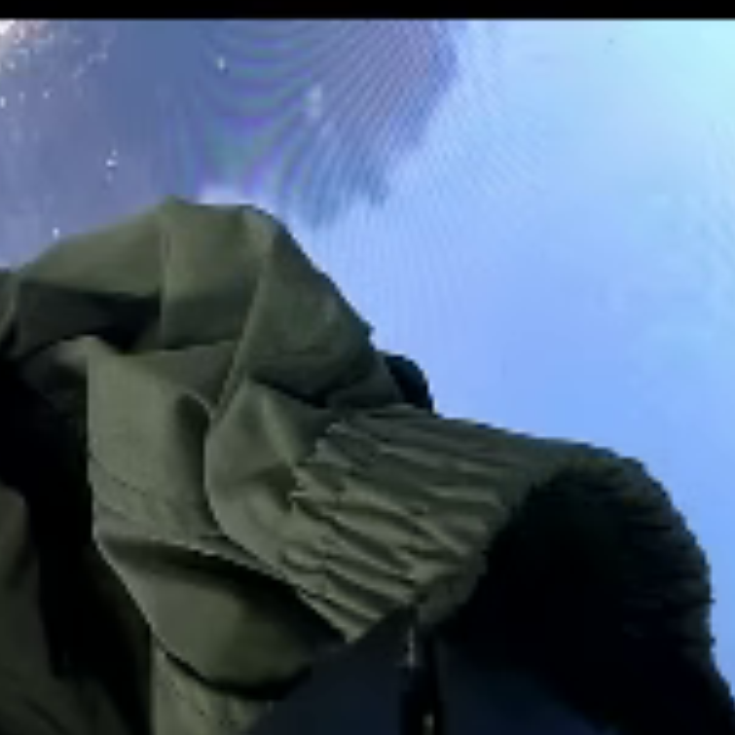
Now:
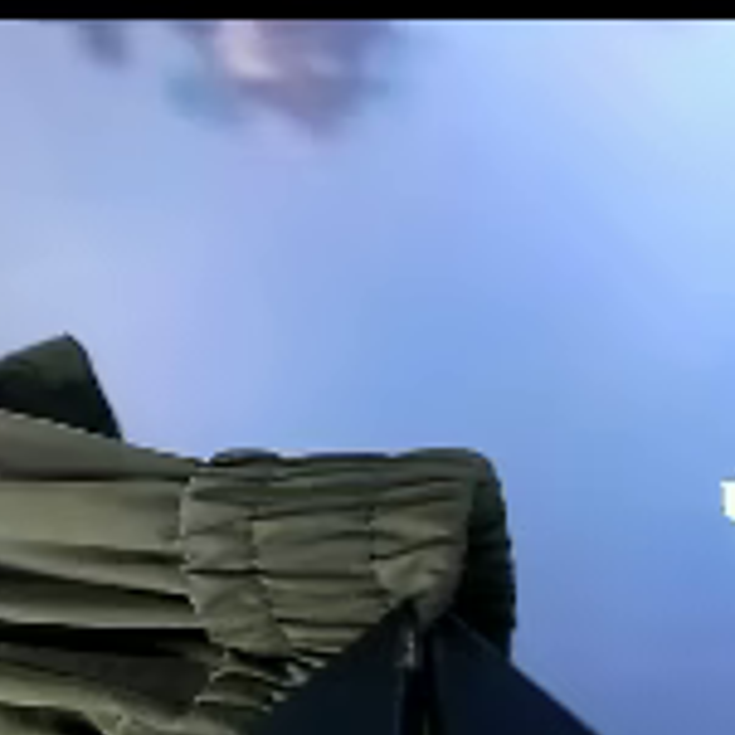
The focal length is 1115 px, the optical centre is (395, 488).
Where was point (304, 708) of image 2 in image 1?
on the gripper
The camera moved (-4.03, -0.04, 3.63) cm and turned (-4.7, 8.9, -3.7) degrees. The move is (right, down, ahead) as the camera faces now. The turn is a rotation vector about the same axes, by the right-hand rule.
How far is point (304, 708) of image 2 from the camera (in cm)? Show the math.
Match in image 1: it moves with the camera, so can't triangulate
Estimated depth ≈ 12.5 cm
